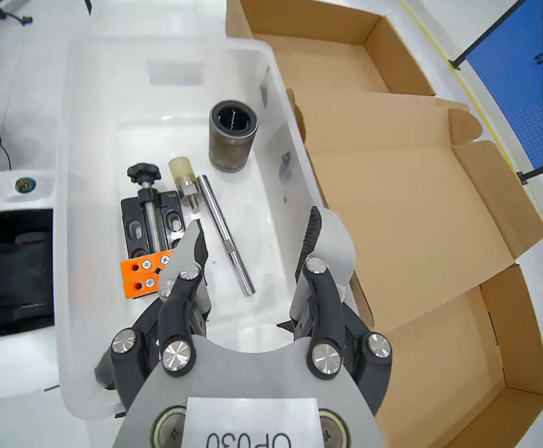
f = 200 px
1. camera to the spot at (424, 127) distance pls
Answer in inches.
about 12.4 in
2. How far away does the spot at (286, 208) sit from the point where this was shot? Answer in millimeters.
about 224 mm
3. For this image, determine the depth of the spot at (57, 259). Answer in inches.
about 5.1 in
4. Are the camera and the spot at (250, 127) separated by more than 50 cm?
no
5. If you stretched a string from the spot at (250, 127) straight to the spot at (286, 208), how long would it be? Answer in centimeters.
about 9.2 cm
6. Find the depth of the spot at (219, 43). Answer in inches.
about 8.0 in
